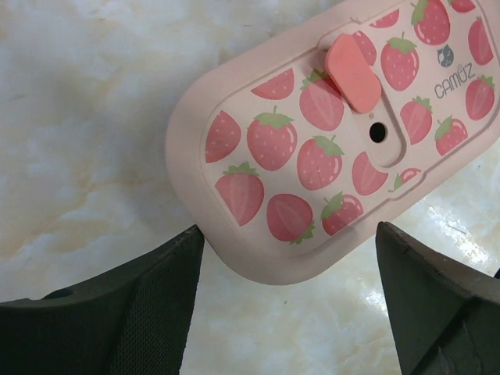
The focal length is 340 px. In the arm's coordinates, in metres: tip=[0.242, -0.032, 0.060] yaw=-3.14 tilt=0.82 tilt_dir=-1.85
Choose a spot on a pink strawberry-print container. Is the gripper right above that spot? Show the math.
Pink strawberry-print container: at (294, 169)
Going straight down, the gripper lands at: (292, 231)
Offset right in the picture ≈ 0.000 m
Offset up in the picture ≈ 0.027 m
Picture right, in the arm's axes = (cos(yaw), sin(yaw)) = (cos(-3.14), sin(-3.14)) = (-1.000, -0.002)
Picture up, in the arm's axes = (-sin(yaw), cos(yaw)) = (0.002, -1.000)
Move = offset right × picture right + offset up × picture up = 0.000 × (-1.000, -0.002) + 0.027 × (0.002, -1.000) = (0.000, -0.027) m
New position = tip + move = (0.242, -0.032) + (0.000, -0.027) = (0.242, -0.059) m
Length of the move = √(0.000² + (-0.027)²) = 0.027 m
Lined up (within 0.02 m)? 0.027 ≥ 0.02, so no
